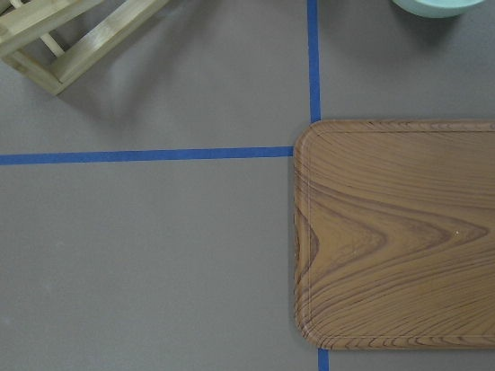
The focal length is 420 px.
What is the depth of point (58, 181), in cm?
40.9
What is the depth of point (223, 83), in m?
0.414
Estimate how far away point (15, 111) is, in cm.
41.3
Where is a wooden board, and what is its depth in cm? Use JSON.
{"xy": [436, 225], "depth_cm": 39.5}
